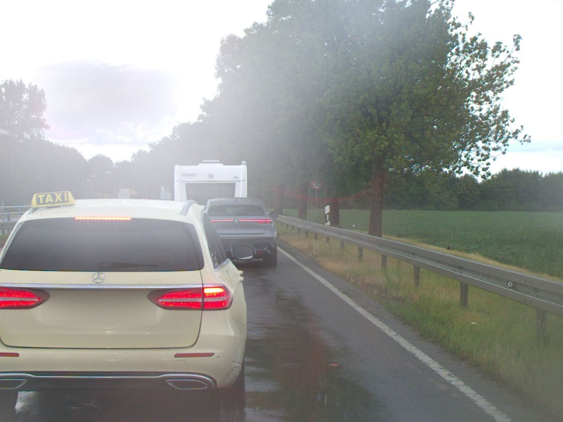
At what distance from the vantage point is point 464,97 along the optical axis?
1983 inches

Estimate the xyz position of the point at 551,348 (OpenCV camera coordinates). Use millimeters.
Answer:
(2589, 1310, 12486)

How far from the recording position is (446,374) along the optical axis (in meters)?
11.2

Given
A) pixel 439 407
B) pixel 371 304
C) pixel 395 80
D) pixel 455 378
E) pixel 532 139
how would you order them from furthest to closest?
pixel 532 139
pixel 395 80
pixel 371 304
pixel 455 378
pixel 439 407

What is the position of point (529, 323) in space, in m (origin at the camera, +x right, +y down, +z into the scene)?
(2.91, 1.31, 15.29)

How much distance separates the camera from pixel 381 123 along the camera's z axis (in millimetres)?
53195

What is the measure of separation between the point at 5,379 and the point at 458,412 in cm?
326

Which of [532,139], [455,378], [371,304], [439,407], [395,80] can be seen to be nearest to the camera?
[439,407]

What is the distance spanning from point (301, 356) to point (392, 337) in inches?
248

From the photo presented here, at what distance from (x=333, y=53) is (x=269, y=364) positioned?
128ft

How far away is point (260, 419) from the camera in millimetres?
7763

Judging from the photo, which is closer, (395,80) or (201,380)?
(201,380)

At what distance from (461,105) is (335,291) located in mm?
27986

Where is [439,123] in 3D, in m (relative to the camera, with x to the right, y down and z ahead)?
(6.33, -3.49, 52.03)

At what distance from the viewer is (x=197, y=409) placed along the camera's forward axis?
25.5 feet

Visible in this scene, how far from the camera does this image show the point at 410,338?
1415cm

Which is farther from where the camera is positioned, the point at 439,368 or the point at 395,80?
the point at 395,80

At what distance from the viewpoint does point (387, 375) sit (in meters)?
11.0

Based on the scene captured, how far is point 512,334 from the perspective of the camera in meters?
13.5

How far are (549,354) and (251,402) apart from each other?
3.95 m

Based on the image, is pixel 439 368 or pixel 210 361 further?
pixel 439 368

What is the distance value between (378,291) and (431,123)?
33086 millimetres

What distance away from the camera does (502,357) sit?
11549 mm
